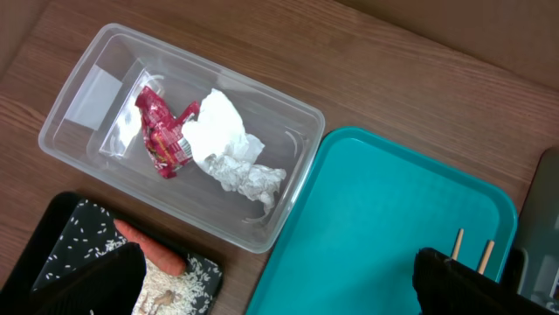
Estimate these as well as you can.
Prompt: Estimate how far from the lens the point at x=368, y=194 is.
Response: 0.428 m.

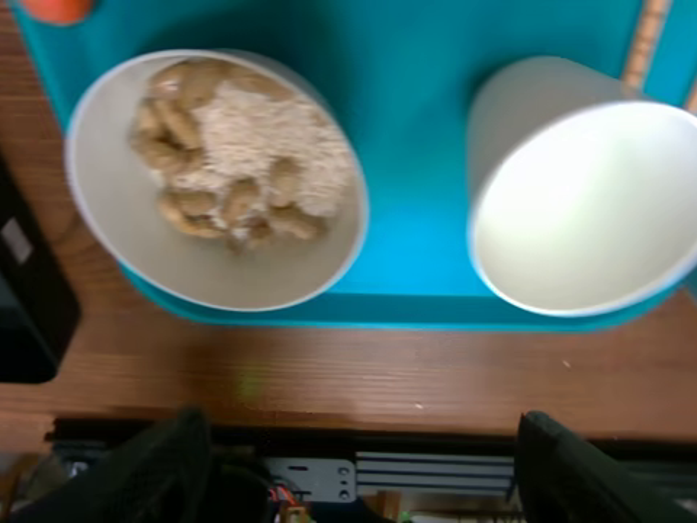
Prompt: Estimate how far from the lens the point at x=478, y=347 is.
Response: 0.309 m.

